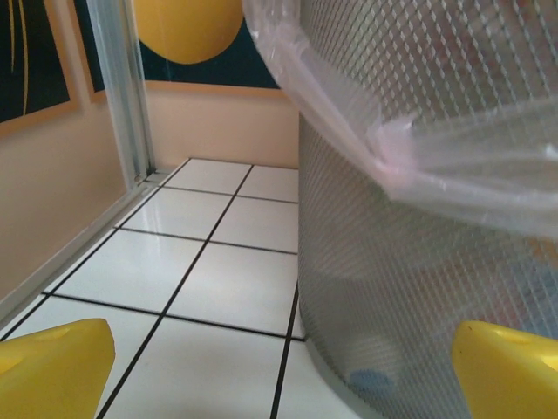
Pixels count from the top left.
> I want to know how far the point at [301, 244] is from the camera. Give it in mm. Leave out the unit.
225
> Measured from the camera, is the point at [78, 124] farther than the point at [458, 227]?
yes
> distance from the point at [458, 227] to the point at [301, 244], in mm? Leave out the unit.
117
